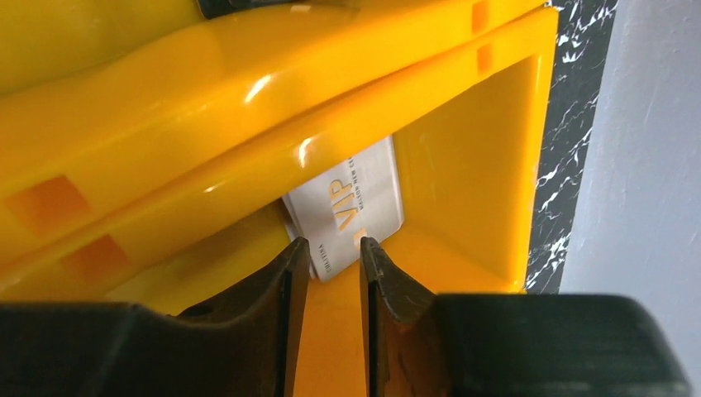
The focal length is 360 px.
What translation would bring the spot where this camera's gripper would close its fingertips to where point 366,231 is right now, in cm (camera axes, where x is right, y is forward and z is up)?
(1.6, 3.1, 0.3)

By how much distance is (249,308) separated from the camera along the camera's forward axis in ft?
0.245

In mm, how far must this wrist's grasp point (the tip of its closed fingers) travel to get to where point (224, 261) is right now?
45

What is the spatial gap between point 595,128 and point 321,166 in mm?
401

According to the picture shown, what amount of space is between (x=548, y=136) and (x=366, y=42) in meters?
0.291

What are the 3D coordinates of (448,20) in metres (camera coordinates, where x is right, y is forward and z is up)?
(0.020, 0.074, 0.038)

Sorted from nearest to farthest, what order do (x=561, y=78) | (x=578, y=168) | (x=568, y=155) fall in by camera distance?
(x=561, y=78)
(x=568, y=155)
(x=578, y=168)

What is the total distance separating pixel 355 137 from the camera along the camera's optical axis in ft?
0.228

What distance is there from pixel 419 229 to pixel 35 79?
15.9cm

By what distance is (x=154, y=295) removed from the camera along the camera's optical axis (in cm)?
13.4

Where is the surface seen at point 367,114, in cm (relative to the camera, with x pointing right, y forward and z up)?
(0.3, 6.9, 1.7)

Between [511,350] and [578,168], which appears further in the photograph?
[578,168]

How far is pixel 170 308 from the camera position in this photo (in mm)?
140

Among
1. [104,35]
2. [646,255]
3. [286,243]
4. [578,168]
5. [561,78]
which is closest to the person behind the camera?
[104,35]

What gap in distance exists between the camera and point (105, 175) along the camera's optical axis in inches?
1.95

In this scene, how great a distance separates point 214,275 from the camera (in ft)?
0.481

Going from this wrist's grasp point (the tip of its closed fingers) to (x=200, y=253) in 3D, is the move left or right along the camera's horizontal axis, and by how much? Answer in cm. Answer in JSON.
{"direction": "left", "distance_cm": 5.1}

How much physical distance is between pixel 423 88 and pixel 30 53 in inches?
3.97

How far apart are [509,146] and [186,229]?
0.344ft

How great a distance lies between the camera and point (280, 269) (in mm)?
105

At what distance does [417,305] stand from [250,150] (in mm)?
47

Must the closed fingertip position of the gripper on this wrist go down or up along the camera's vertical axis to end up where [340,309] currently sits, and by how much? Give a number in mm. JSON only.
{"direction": "down", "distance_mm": 33}

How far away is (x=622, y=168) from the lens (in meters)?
0.378

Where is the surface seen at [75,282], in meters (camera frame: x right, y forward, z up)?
(-0.042, 0.055, -0.012)

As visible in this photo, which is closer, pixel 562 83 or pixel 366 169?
pixel 366 169

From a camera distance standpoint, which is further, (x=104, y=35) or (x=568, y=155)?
(x=568, y=155)

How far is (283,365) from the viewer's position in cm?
8.9
